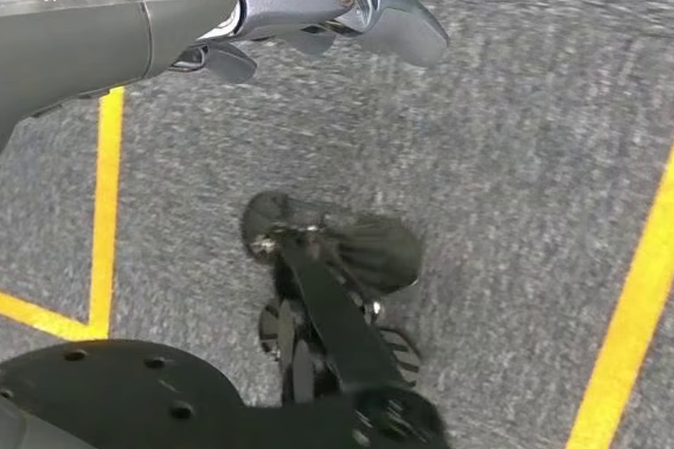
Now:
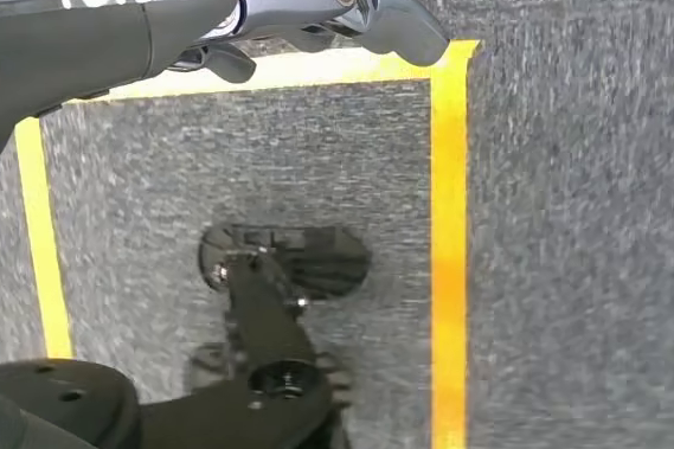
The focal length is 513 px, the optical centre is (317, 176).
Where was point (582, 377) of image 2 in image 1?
out of view
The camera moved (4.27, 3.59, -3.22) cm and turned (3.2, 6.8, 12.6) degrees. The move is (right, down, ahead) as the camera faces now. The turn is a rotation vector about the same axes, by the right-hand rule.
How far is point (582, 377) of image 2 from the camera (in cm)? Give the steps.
Match in image 1: out of view, so can't triangulate
Estimated depth ≈ 51.1 cm
